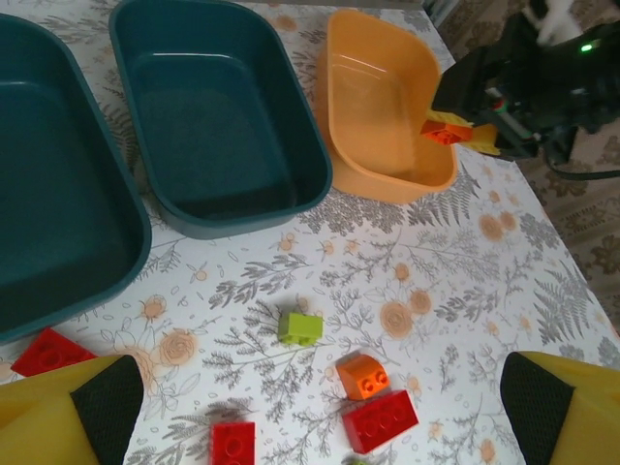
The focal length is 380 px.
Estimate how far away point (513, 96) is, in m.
0.252
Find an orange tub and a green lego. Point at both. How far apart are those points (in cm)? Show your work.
Orange tub: at (387, 107), depth: about 52.0 cm
Green lego: at (300, 327), depth: about 32.5 cm
Offset across the image: about 28.0 cm
Depth offset = 52.0 - 32.5 = 19.5 cm
Distance = sqrt(offset across the image^2 + depth offset^2) = sqrt(28.0^2 + 19.5^2) = 34.1 cm
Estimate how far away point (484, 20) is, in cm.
65.6
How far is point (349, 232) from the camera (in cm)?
42.1
